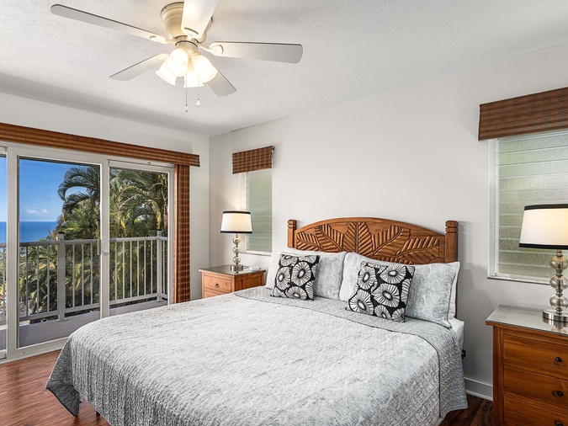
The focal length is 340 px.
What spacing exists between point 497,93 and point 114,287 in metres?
4.84

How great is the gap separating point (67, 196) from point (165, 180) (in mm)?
1276

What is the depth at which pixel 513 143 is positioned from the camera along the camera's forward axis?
2.68 meters

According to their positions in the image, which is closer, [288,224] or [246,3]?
[246,3]

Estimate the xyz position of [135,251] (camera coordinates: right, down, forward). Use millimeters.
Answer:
(-2198, 567, 4774)

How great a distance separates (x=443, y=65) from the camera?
9.07ft

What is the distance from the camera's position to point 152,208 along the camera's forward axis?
4746 mm

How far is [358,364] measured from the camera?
5.58 feet

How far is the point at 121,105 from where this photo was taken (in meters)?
3.47

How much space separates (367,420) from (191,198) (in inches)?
154

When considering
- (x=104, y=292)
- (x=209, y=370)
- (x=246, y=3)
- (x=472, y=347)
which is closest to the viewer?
(x=209, y=370)

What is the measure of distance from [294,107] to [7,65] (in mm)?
2572

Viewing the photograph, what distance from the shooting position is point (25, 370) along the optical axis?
2.90 meters

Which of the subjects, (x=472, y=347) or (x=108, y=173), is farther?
(x=108, y=173)

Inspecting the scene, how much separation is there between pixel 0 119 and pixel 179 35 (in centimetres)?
235

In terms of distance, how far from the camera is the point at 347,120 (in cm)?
353

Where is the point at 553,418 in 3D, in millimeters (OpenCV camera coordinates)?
(1537, 1181, 2047)

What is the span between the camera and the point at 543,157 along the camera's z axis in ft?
8.46

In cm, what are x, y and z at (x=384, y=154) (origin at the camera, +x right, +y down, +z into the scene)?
(94, -55, 329)

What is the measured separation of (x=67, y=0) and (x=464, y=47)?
2.55 m

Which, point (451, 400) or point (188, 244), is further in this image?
point (188, 244)

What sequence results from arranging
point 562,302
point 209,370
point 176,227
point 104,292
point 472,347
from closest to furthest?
point 209,370, point 562,302, point 472,347, point 104,292, point 176,227

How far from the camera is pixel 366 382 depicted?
5.03 ft
